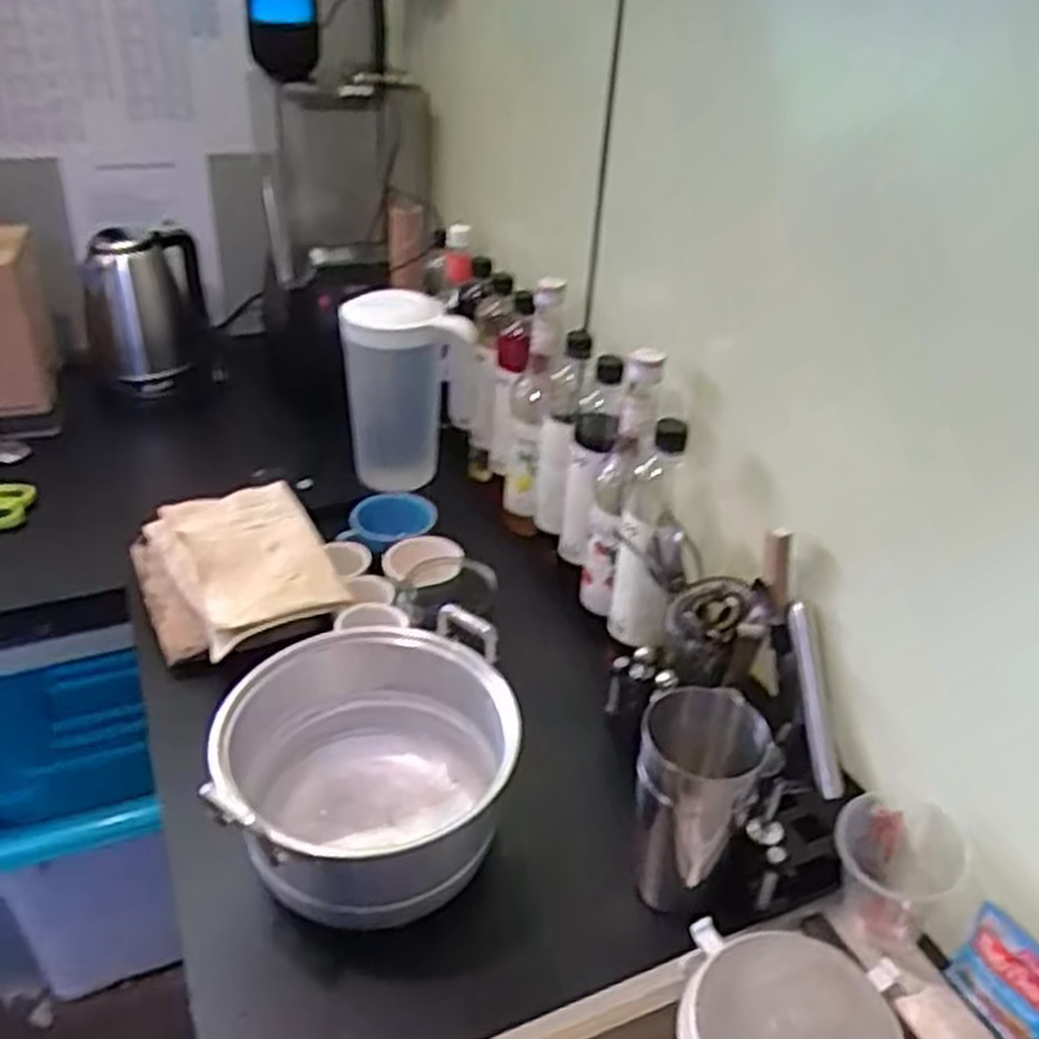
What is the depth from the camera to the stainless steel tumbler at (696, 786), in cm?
66.5
